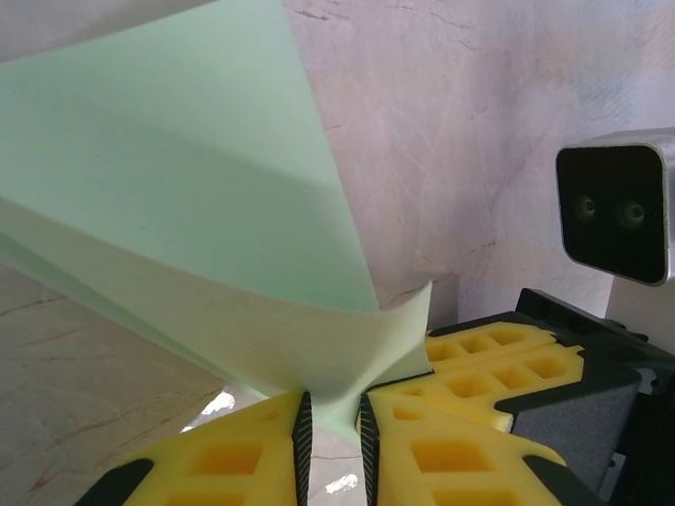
Find the distance between the sheet at (190, 190) and the camera. Use cm. Don't use digits.
Eight centimetres.
How far away does point (32, 393) sit from the point where this was shot in cm? Don't use digits.
Seven centimetres.
Depth of point (655, 336) from the viewer in cm? Don't use digits.
Fourteen centimetres.
